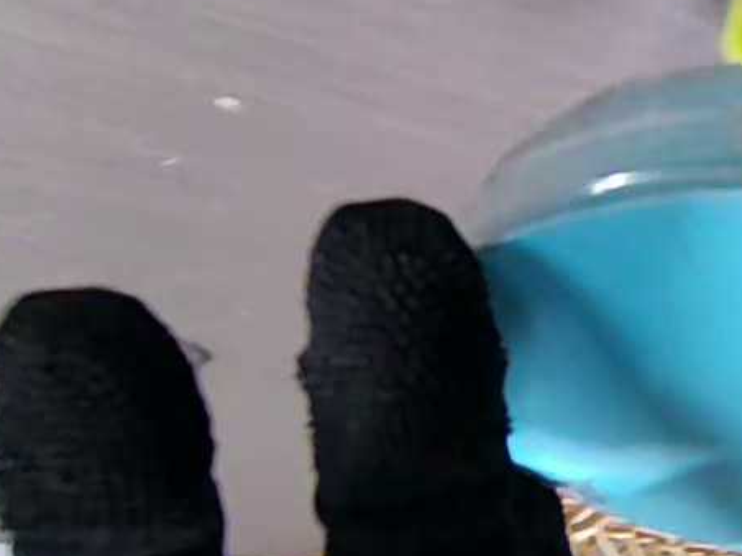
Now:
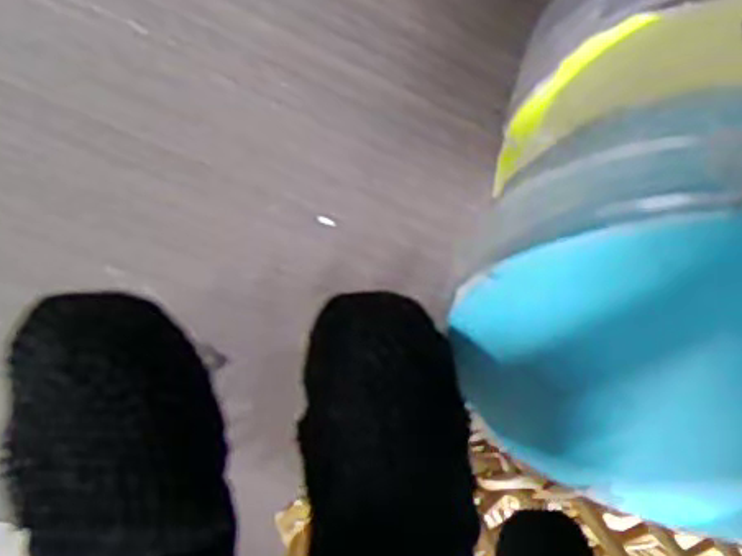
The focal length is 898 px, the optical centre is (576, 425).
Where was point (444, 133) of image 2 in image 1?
out of view
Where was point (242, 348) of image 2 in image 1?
hidden
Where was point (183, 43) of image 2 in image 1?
out of view
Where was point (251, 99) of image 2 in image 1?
[508, 0]
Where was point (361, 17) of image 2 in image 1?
out of view
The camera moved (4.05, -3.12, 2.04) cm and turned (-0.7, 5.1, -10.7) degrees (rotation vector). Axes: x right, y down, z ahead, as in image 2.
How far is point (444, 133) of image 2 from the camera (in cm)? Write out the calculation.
In image 1: out of view, so can't triangulate
Depth: about 14.9 cm
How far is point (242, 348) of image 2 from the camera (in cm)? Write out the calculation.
In image 1: hidden, so can't triangulate
Depth: about 23.5 cm
